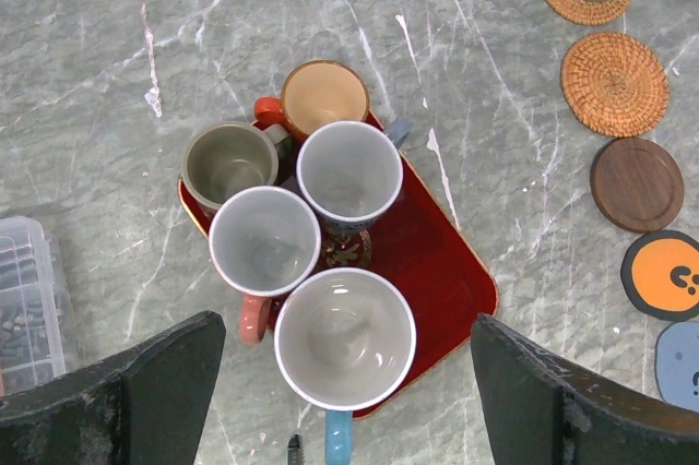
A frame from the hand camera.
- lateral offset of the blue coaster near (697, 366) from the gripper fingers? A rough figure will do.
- right: 30 centimetres
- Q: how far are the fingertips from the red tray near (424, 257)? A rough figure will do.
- 25 centimetres
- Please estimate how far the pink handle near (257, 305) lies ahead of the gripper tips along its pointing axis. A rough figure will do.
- 9 centimetres
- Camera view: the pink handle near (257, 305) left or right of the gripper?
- left
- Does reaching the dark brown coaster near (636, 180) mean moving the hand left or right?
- right
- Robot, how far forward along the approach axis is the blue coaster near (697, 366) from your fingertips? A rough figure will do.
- 11 centimetres
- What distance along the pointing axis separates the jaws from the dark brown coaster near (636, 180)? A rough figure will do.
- 25 centimetres
